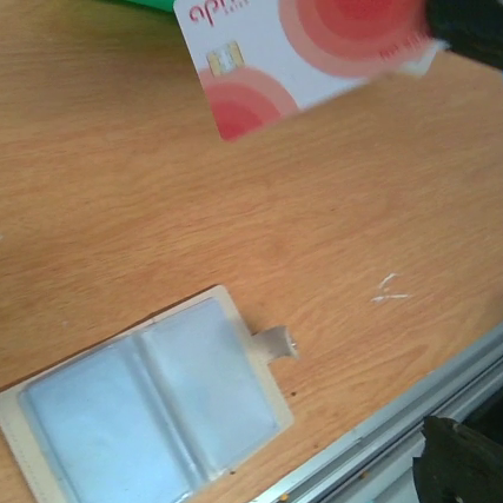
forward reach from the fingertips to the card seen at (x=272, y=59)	9.4 centimeters.
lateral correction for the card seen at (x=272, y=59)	Right 2.2 centimeters.
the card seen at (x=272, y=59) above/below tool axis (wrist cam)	Up 7.1 centimeters.
